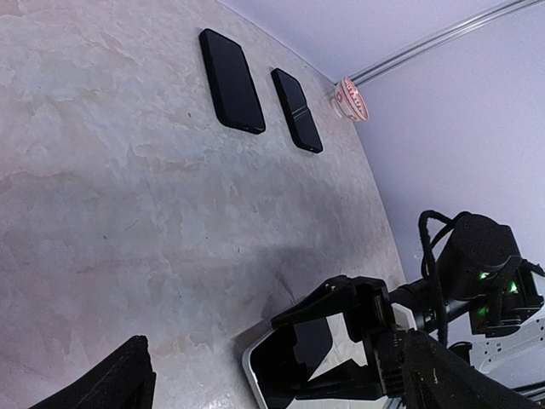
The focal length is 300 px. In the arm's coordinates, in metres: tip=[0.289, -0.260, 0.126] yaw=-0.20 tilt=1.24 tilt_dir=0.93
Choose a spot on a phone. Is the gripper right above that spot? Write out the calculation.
Phone: at (237, 106)
Where the gripper would land: (129, 354)
Gap right in the image ≈ 0.059 m
Gap up in the image ≈ 0.267 m
Image right, in the arm's axes = (cos(yaw), sin(yaw)) = (cos(-0.20), sin(-0.20)) = (0.980, -0.199)
Image up, in the arm's axes = (-sin(yaw), cos(yaw)) = (0.199, 0.980)
Move = gap right * image right + gap up * image up = 0.059 * (0.980, -0.199) + 0.267 * (0.199, 0.980) = (0.111, 0.250) m
Goal = tip + move = (0.289, -0.260) + (0.111, 0.250) = (0.400, -0.010) m
Length of the move = sqrt(0.111^2 + 0.250^2) = 0.274 m
Lined up (within 0.02 m)? 0.274 >= 0.02, so no
